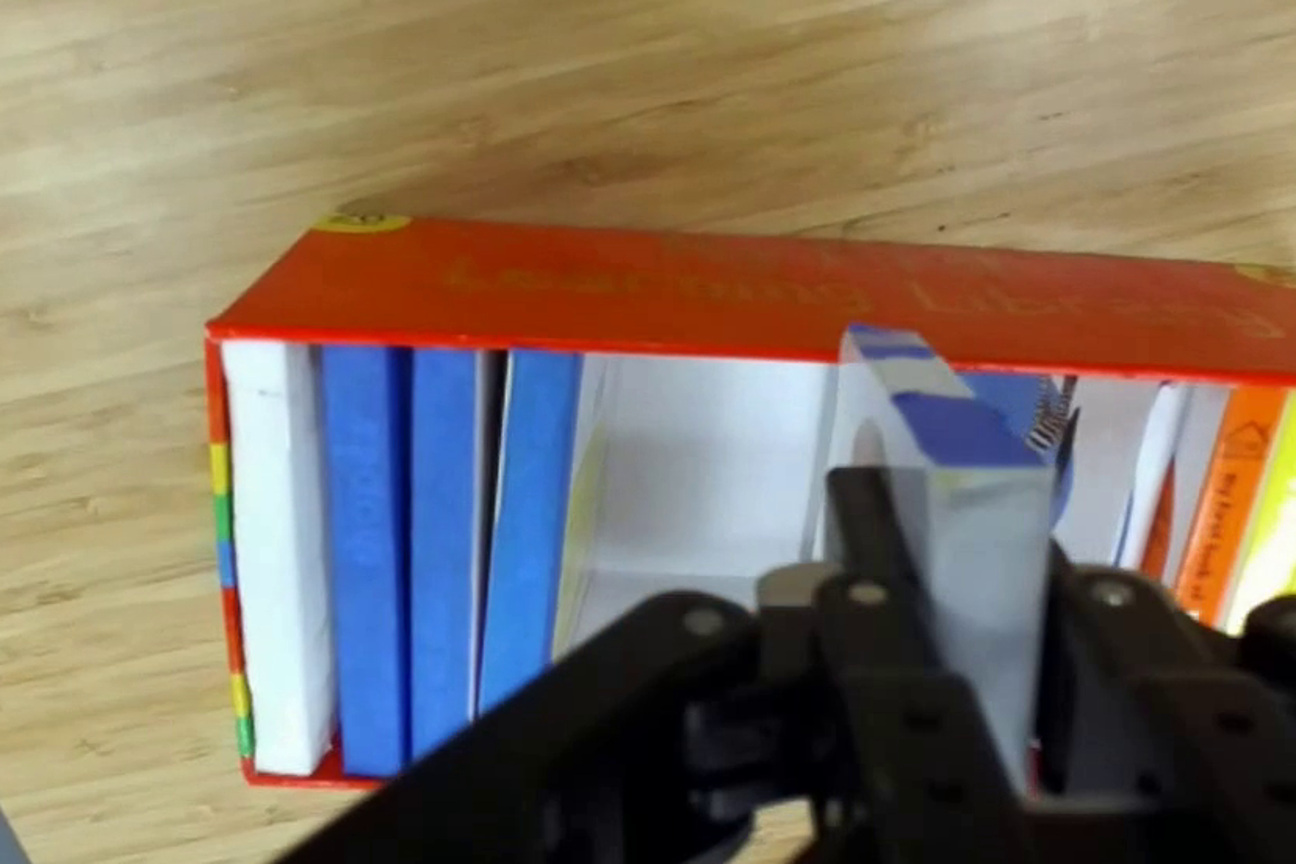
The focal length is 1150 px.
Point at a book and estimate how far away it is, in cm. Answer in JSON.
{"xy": [365, 371], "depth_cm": 21.6}
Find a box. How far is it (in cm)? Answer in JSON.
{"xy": [741, 304], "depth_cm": 24.2}
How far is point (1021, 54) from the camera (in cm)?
29.0
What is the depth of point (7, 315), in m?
0.302
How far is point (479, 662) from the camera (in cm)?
24.8
